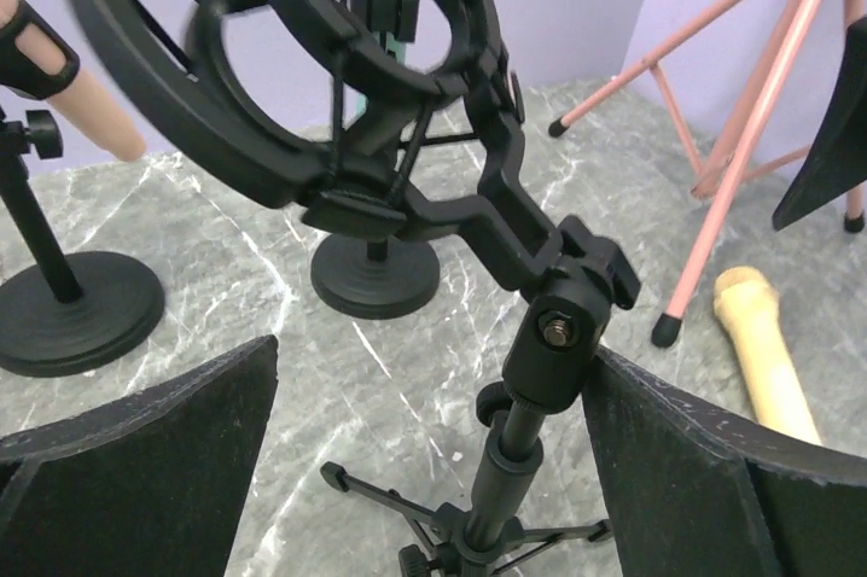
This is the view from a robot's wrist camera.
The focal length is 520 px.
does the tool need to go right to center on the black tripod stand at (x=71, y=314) nope
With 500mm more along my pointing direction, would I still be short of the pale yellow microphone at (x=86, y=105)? nope
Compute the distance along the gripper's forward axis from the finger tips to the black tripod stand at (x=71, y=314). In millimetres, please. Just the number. 133
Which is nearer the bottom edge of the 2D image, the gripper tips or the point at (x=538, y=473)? the point at (x=538, y=473)
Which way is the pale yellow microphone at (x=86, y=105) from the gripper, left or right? left
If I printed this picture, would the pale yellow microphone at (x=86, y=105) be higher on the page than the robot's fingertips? yep
